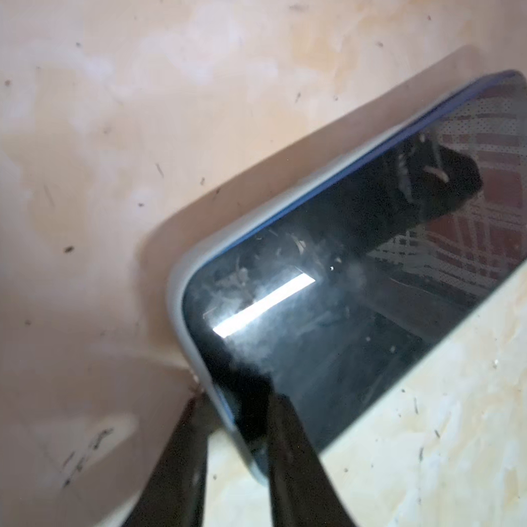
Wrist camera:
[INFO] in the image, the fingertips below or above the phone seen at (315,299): below
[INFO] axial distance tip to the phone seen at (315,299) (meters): 0.017
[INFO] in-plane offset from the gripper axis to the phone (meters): right by 0.024; up by 0.025
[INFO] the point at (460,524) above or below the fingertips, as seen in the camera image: below
